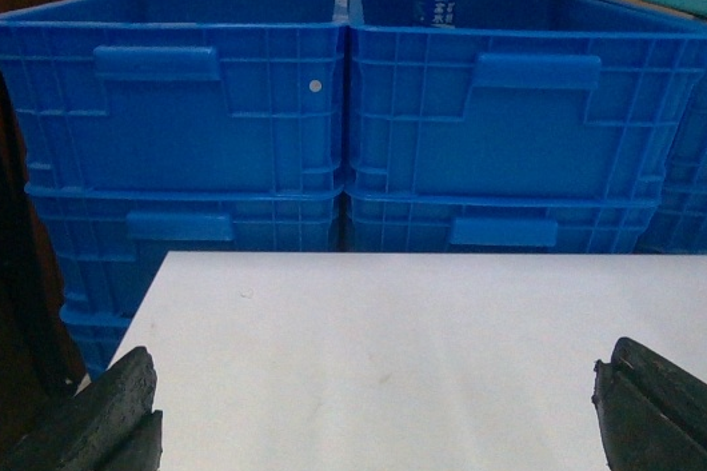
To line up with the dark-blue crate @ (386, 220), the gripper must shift right.
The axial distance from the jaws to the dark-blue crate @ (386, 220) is 40.7 cm.
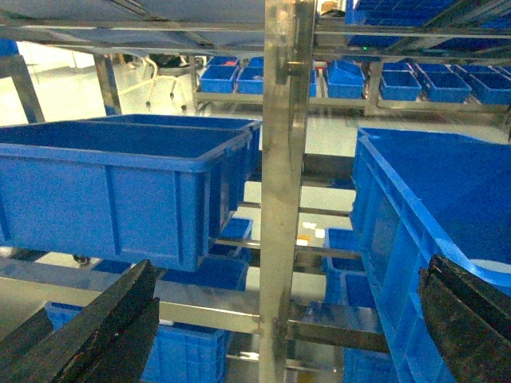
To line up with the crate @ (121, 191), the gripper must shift left.
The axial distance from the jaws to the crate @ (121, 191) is 31.7 cm.
